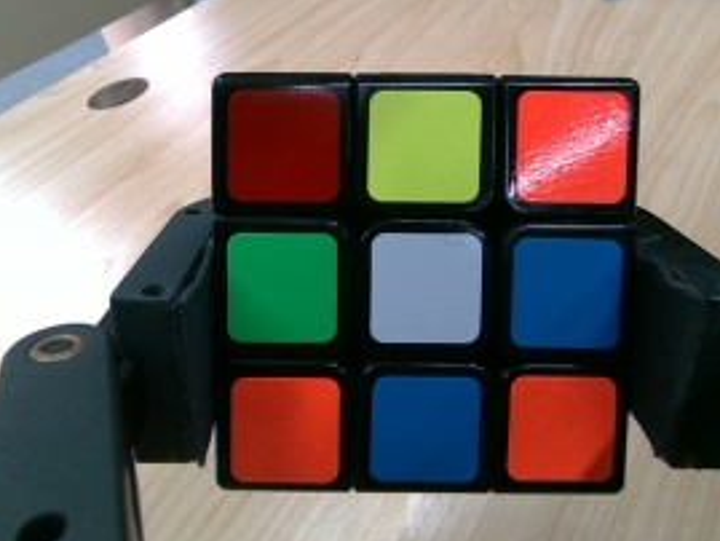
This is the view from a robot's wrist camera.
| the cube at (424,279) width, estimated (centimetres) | 6 |
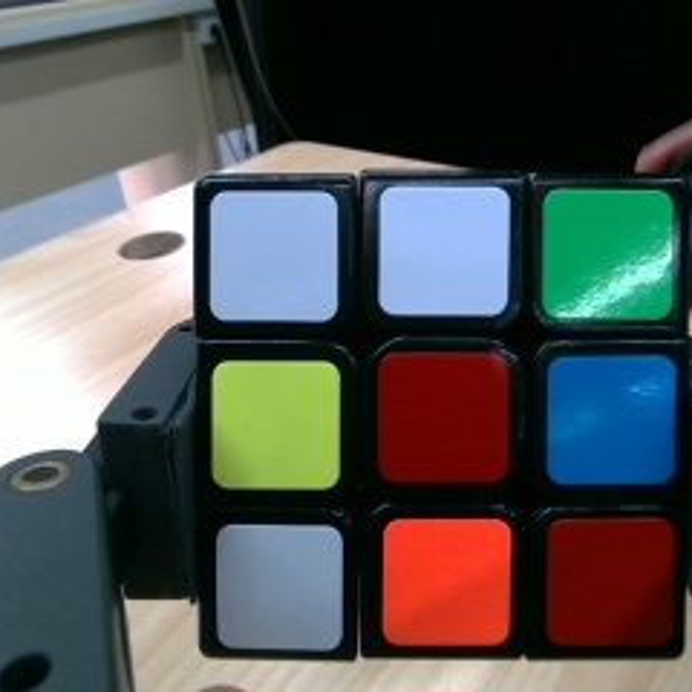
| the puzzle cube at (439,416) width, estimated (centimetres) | 6 |
